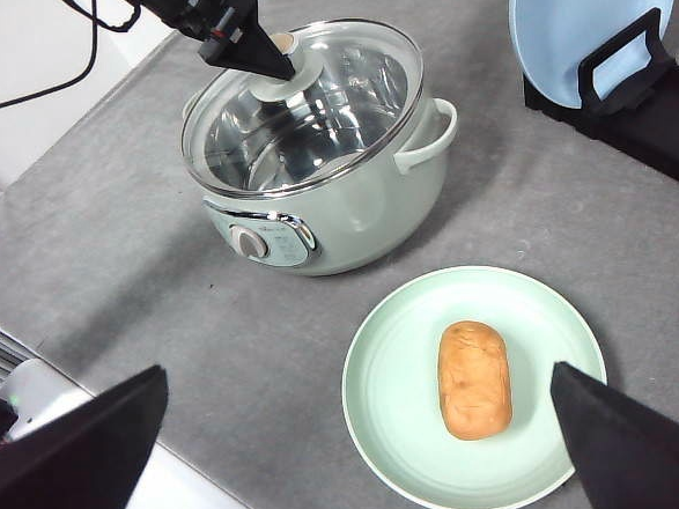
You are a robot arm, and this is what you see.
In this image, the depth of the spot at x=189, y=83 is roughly thirty-four inches.
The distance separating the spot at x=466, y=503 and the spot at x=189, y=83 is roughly thirty inches.
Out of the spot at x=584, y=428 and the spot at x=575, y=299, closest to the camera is the spot at x=584, y=428.
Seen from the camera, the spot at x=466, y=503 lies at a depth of fourteen inches.
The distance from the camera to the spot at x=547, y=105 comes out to twenty-two inches.
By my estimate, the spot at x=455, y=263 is nineteen inches from the camera.
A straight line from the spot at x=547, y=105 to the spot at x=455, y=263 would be eight inches long.
